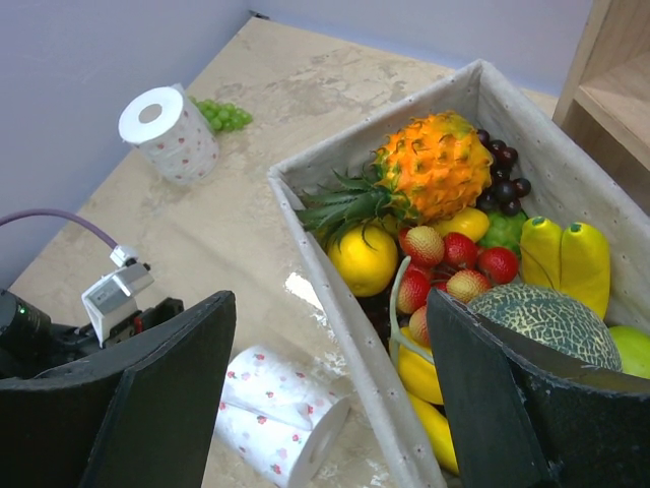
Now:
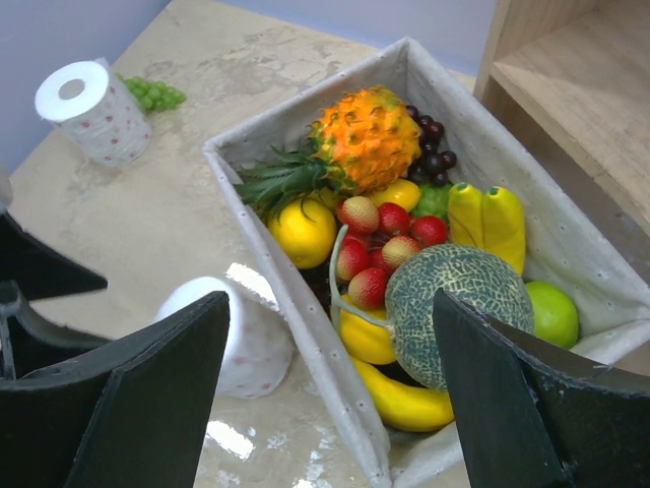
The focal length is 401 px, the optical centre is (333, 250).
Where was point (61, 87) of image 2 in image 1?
[141, 112]
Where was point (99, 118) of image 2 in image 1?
[172, 140]
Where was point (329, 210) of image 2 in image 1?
[391, 238]
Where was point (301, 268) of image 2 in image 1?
[359, 297]
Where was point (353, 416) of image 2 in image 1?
[411, 465]
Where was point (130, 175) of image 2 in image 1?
[198, 193]
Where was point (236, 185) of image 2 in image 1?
[298, 211]
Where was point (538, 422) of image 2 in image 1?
on the gripper
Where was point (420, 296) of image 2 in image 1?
hidden
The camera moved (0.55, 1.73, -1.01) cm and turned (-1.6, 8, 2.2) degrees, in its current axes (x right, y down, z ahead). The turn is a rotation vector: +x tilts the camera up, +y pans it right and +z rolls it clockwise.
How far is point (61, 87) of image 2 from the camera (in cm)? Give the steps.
Match in image 1: (141, 112)
Lens distortion: small
Without the rotation = (141, 112) rotated by (1.6, -8, -2.2) degrees = (58, 96)
Shift in y = 96 − 87 = 9 px, too small to triangulate
Depth ≈ 55.7 cm
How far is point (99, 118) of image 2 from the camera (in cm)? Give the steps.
Match in image 1: (172, 140)
Lens distortion: small
Without the rotation = (172, 140) rotated by (1.6, -8, -2.2) degrees = (96, 127)
Shift in y = 127 − 118 = 9 px, too small to triangulate
Depth ≈ 55.2 cm
